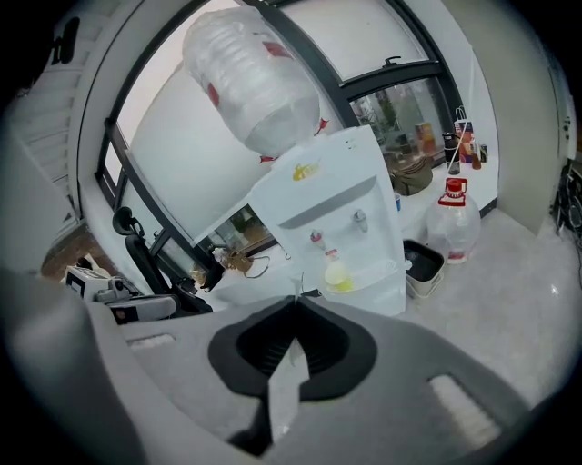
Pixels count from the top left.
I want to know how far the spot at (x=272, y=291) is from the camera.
96.7 cm
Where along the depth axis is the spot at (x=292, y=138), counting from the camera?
28.0 cm
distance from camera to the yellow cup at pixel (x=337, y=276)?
38.8 cm
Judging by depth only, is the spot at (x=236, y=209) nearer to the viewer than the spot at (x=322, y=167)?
No
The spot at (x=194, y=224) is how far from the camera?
115.8 cm
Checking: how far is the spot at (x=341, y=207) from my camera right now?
31.4 cm
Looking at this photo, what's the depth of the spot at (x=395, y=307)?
50.8 cm
